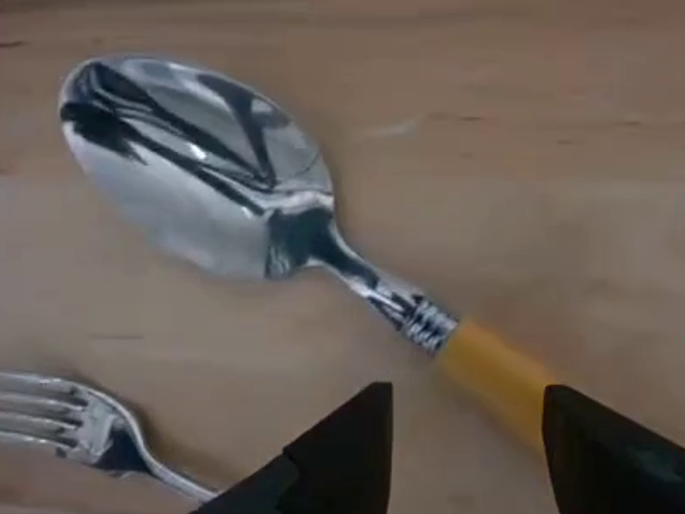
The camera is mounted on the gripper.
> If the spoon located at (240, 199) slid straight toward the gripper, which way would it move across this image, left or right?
Right
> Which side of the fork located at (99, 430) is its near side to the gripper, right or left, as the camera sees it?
Right
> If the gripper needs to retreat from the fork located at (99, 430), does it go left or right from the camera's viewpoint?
Right
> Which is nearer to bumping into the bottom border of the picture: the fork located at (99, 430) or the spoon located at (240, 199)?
The fork
